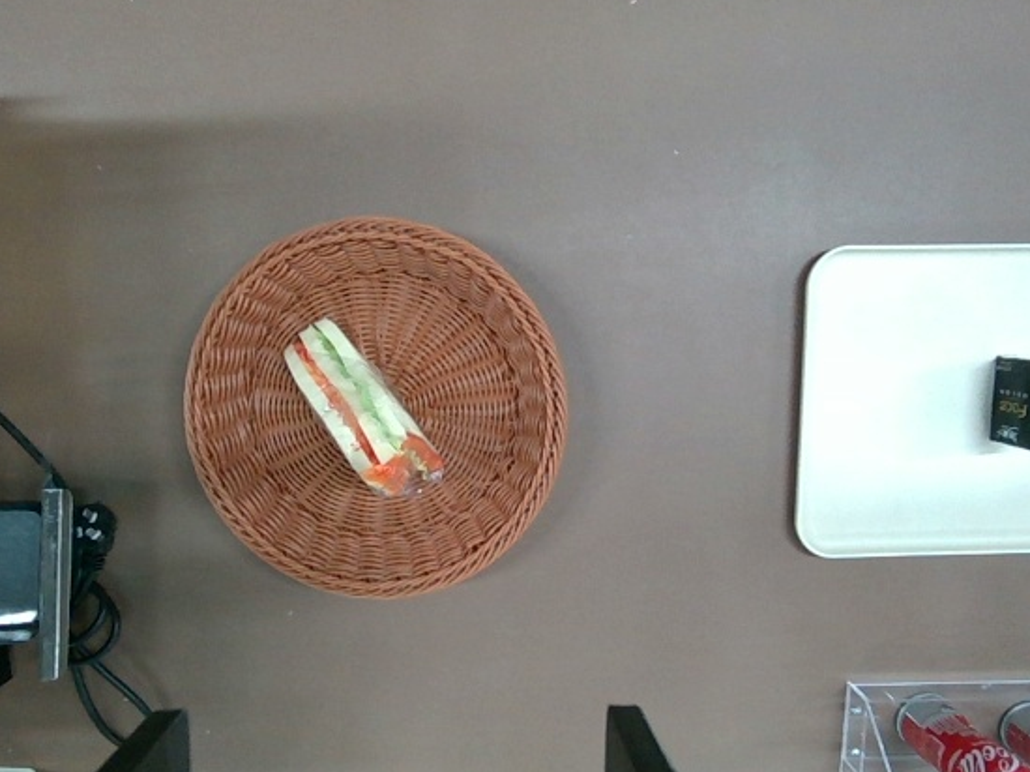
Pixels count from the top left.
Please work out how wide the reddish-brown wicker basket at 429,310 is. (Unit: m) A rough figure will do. Something like 0.29 meters.
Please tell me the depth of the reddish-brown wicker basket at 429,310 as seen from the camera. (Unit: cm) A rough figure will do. 59 centimeters from the camera.
